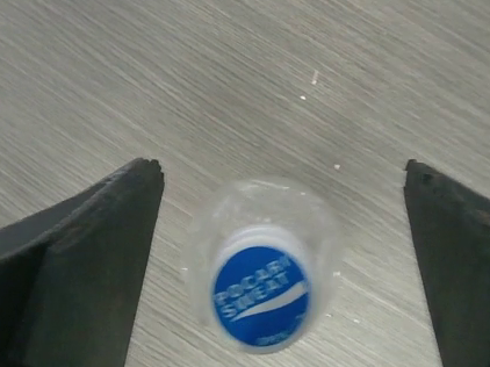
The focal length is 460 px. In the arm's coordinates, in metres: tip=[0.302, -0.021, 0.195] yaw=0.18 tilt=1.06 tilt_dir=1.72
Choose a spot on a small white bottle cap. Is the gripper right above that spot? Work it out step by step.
Small white bottle cap: pixel (261, 290)
Where the gripper would land: (267, 191)
Gap right in the picture ≈ -0.006 m
Gap up in the picture ≈ -0.037 m
Picture right, in the arm's axes = (cos(yaw), sin(yaw)) = (cos(0.18), sin(0.18)) = (0.984, 0.179)
Picture up, in the arm's axes = (-sin(yaw), cos(yaw)) = (-0.179, 0.984)
Move = gap right × picture right + gap up × picture up = -0.006 × (0.984, 0.179) + (-0.037) × (-0.179, 0.984) = (0.001, -0.037) m
Target = tip + move = (0.302, -0.021) + (0.001, -0.037) = (0.303, -0.058) m
Length of the move = √(0.001² + (-0.037)²) = 0.037 m
Lined up (within 0.02 m)? 0.037 ≥ 0.02, so no
